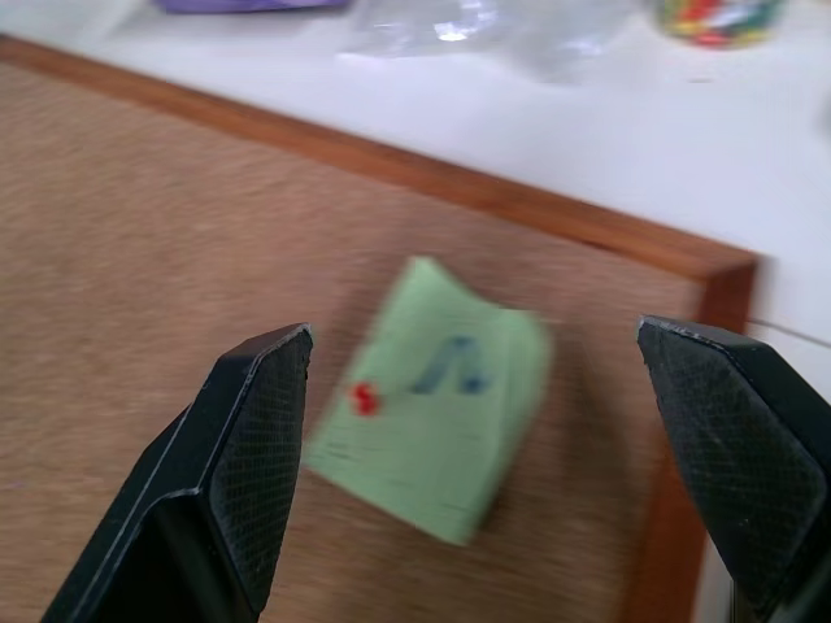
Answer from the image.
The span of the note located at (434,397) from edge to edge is 5.6 centimetres.
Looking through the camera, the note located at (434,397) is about 14.9 centimetres away.
